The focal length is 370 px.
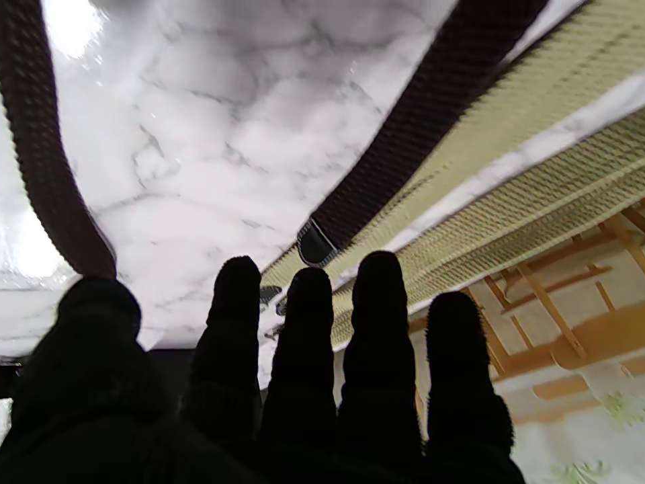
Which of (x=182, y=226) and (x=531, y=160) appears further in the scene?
(x=531, y=160)

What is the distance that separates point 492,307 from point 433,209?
39.1 cm

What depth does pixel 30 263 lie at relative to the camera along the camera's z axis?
216 millimetres

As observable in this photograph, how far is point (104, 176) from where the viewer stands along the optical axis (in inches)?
6.99

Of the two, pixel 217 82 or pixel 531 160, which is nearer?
pixel 217 82

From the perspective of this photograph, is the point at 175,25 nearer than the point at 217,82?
Yes

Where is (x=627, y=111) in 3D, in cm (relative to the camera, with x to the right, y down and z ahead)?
(19.7, -8.4, 25.4)

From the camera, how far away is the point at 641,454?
451mm

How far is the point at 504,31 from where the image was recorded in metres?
0.172

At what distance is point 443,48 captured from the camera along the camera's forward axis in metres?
0.172

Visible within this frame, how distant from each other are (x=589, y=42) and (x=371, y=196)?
0.125m

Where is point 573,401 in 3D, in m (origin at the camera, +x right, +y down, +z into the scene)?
(0.337, 0.215, 0.509)

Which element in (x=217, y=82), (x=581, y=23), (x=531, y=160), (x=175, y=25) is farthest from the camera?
(x=531, y=160)

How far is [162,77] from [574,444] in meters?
0.619

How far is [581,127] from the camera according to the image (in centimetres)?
25.6

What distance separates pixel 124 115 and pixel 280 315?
0.294 meters

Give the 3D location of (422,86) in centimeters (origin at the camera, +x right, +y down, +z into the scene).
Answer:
(4.8, -7.5, 18.4)

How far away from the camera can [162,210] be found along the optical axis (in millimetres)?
210

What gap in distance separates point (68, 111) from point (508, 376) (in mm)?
624

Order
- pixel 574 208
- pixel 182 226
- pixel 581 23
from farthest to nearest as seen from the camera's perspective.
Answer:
pixel 574 208 → pixel 182 226 → pixel 581 23

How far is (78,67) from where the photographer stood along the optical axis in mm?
131

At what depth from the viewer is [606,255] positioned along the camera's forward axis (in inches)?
21.52

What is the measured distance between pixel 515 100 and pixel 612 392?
18.86 inches
